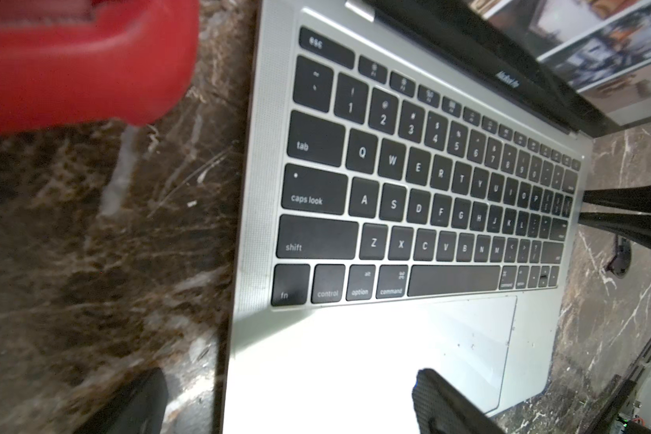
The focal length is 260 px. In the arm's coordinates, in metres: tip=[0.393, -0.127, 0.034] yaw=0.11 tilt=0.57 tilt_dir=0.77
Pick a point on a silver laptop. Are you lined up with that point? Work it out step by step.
Silver laptop: pixel (417, 154)
Going straight down, the gripper lands at: (268, 354)
Offset right in the picture ~ 0.078 m
Offset up in the picture ~ 0.081 m
Picture right, in the arm's axes = (cos(yaw), sin(yaw)) = (cos(0.11), sin(0.11)) = (0.994, 0.110)
Picture up, in the arm's axes = (-sin(yaw), cos(yaw)) = (-0.110, 0.994)
Move = offset right * picture right + offset up * picture up = 0.078 * (0.994, 0.110) + 0.081 * (-0.110, 0.994) = (0.069, 0.089) m
Target = tip + move = (0.393, -0.127) + (0.069, 0.089) = (0.462, -0.038) m
Distance to move = sqrt(0.069**2 + 0.089**2) = 0.113 m
Lined up (within 0.02 m)? 0.113 >= 0.02, so no
